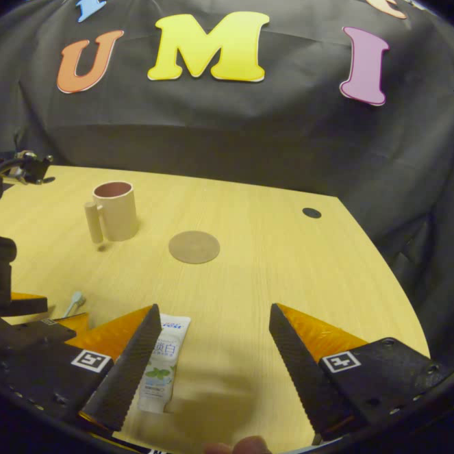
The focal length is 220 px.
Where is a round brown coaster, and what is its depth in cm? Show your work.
Location: (194, 247)
Edge pixels: (168, 247), (219, 247)
Size in the image = 219 - 168 = 51 px
Actual size ≈ 8.9 cm
Depth = focal length * actual size / size in the image = 220 * 8.9 / 51 = 38.4 cm
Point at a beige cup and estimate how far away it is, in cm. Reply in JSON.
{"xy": [112, 206], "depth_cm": 33.0}
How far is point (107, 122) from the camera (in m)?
0.57
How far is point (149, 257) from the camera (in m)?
0.34
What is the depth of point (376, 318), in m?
0.24
